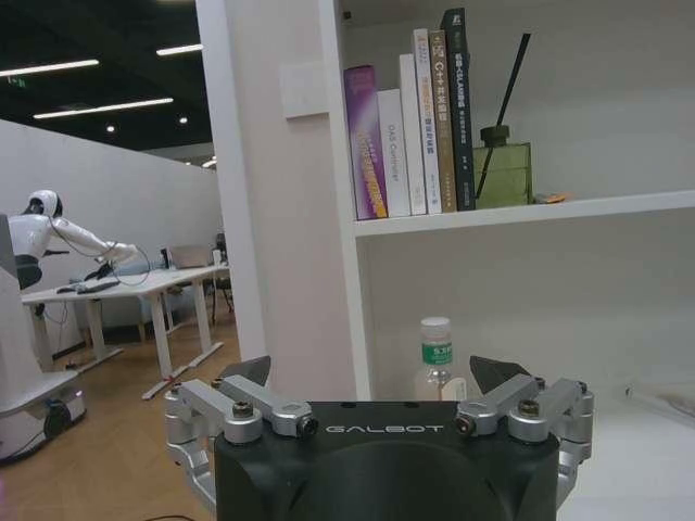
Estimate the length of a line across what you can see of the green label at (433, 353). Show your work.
Actual size ≈ 3.9 cm
Edges: (423, 354), (452, 353)
Apparent size = sqrt((452 - 423)^2 + (354 - 353)^2) = 29 px
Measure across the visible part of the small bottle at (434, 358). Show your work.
Actual size ≈ 3.9 cm
Edges: (423, 358), (452, 360)
Apparent size = sqrt((452 - 423)^2 + (360 - 358)^2) = 29 px
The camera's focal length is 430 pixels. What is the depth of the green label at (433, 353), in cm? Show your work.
Distance from the camera = focal length * actual size / apparent size = 430 * 3.9 / 29 = 57.8 cm
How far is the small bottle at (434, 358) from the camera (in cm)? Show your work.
Distance from the camera = focal length * actual size / apparent size = 430 * 3.9 / 29 = 57.8 cm
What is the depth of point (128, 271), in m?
3.125
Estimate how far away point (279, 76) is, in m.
0.759
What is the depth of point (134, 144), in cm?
631.1
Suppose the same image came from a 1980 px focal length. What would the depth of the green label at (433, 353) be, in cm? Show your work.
Distance from the camera = focal length * actual size / apparent size = 1980 * 3.9 / 29 = 266.3 cm
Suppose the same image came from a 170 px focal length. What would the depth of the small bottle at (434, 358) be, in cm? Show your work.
Distance from the camera = focal length * actual size / apparent size = 170 * 3.9 / 29 = 22.9 cm
